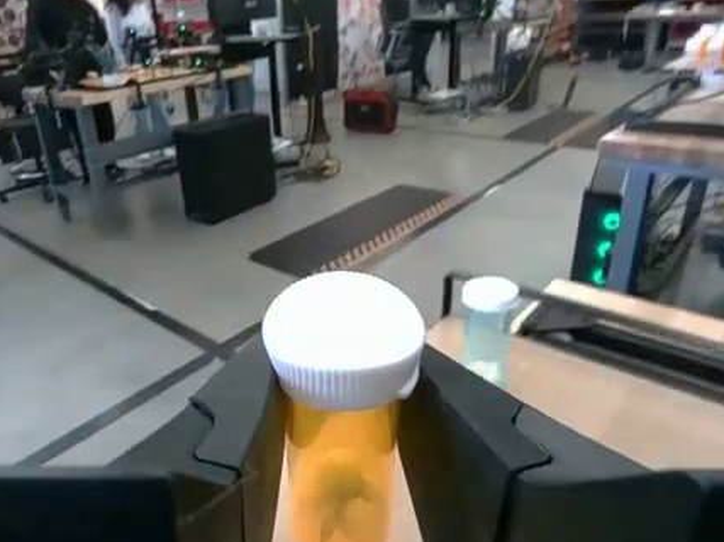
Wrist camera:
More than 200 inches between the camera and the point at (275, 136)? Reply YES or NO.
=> NO
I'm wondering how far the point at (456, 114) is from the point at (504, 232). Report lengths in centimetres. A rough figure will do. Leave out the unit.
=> 283
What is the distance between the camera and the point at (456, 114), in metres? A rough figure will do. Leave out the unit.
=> 5.39
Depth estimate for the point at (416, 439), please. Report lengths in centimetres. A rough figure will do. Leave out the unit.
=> 9
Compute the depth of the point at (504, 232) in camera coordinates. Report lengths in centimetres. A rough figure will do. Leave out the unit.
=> 289
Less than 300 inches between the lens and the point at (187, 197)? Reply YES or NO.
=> YES
